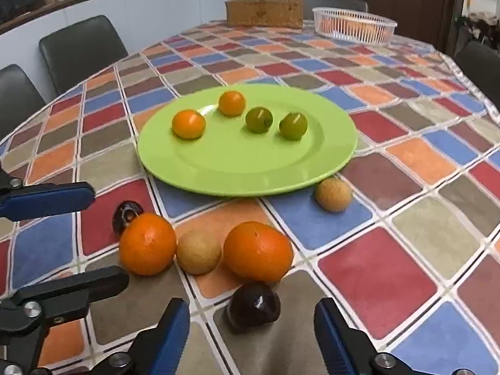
Operator: Tell me how wide the dark purple fruit located at (x=253, y=303) is.
Robot: approximately 30 millimeters
Operator: From the camera's point of view, which is nearer: the tan round fruit located at (x=199, y=250) or the dark purple fruit located at (x=253, y=303)?
Robot: the dark purple fruit
